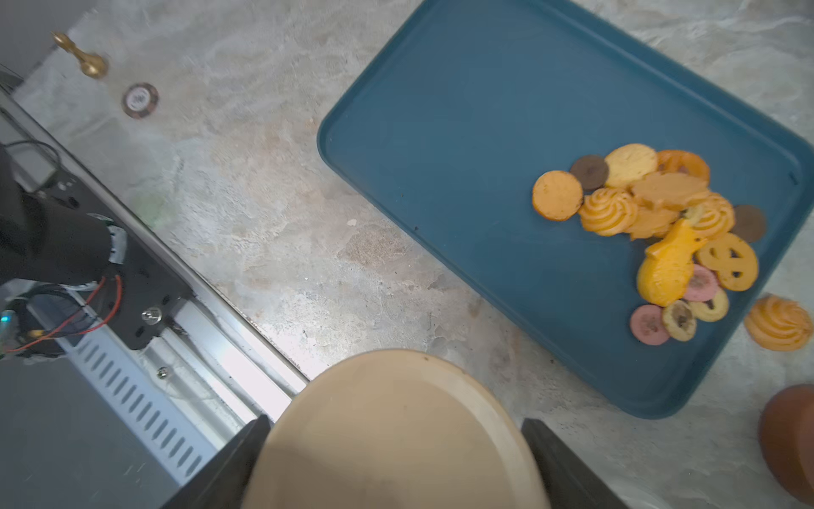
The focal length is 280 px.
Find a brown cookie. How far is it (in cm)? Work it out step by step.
Pixel: (589, 168)
Edge pixels: (581, 157), (602, 186)
Span in pixels = √((602 - 581)² + (186 - 157)²) = 36 px
Physical span ≈ 3.0 cm
Distance = focal length · physical span / span in pixels = 280 · 3.0 / 36 = 23.3 cm
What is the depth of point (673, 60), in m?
0.263
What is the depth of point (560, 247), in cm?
25.2
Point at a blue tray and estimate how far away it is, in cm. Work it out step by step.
Pixel: (501, 89)
Edge pixels: (482, 294), (650, 49)
Span in pixels = √((650 - 482)² + (294 - 49)²) = 297 px
Physical span ≈ 27.1 cm
Distance = focal length · physical span / span in pixels = 280 · 27.1 / 297 = 25.5 cm
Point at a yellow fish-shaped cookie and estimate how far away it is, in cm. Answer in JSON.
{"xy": [665, 271], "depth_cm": 21.6}
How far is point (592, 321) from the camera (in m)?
0.242
